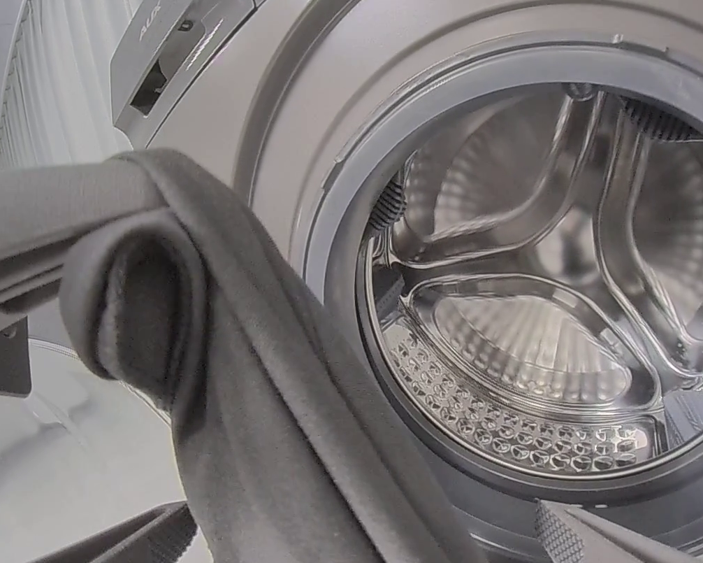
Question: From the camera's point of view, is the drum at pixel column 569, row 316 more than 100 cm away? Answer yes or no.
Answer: no

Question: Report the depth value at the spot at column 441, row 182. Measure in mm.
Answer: approx. 504 mm

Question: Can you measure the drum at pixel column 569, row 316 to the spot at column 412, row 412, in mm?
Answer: approx. 266 mm

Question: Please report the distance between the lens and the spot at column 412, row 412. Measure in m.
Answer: approx. 0.321 m

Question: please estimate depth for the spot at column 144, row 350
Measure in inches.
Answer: approx. 2.2 in

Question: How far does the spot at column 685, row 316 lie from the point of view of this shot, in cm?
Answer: approx. 34.0 cm

